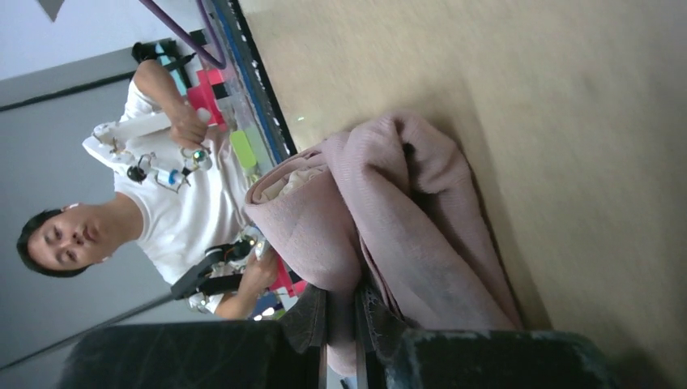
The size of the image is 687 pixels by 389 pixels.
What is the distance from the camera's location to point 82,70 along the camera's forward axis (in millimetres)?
2328

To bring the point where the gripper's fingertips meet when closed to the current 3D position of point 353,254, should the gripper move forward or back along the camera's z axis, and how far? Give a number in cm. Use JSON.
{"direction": "back", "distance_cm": 2.8}

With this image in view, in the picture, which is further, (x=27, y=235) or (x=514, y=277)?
(x=27, y=235)

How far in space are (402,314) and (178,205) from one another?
1140 mm

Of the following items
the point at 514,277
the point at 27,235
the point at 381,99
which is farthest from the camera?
the point at 27,235

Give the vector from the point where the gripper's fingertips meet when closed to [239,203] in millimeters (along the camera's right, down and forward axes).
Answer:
(-346, -20, 963)

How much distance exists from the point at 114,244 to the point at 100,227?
0.222ft

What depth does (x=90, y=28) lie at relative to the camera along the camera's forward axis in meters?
2.209

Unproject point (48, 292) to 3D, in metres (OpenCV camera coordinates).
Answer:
(-2.068, 0.644, 2.381)

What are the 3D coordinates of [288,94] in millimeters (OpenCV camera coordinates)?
(-33, -55, 187)

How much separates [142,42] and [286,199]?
276.9 cm

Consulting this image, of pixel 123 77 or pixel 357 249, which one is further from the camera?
pixel 123 77

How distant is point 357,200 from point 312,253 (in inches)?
1.67

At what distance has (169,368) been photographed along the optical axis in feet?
0.101

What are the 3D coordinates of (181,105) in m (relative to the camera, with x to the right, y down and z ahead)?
(-0.408, -0.226, 0.849)

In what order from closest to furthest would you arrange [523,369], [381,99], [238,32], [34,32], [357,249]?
[523,369] → [381,99] → [357,249] → [238,32] → [34,32]

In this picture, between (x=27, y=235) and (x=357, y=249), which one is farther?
(x=27, y=235)

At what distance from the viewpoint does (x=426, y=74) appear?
0.197ft

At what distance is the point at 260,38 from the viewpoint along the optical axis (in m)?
0.198

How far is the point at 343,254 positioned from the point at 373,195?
4.5 cm

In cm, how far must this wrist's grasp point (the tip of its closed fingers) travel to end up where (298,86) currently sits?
8.8

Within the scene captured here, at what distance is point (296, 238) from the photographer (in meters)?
0.119

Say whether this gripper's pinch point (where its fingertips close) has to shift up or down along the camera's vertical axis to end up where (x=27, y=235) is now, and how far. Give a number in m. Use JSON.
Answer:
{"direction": "down", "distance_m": 0.065}

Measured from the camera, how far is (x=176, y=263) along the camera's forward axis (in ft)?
3.684

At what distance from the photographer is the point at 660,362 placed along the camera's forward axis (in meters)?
0.040

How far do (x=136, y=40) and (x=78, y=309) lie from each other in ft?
6.201

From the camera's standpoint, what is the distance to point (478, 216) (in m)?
0.063
